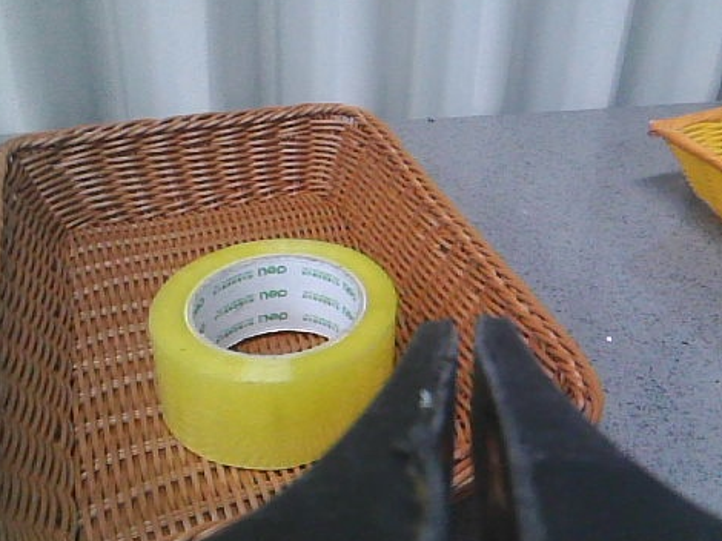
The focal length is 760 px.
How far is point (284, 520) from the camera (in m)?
0.061
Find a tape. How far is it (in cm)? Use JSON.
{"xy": [258, 411], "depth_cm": 30.4}
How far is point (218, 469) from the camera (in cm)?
32.3
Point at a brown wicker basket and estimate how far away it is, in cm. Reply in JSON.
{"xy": [91, 211], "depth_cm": 46.9}
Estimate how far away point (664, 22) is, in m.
0.774
